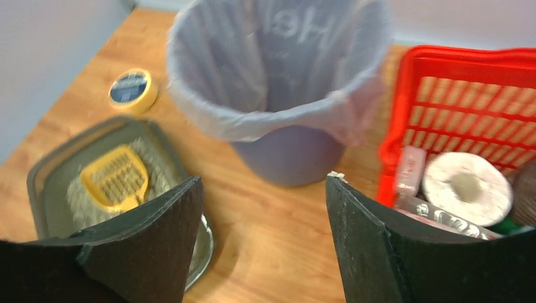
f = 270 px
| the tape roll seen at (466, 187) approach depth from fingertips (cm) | 10.1 |
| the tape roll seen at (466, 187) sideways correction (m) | right by 0.256 |
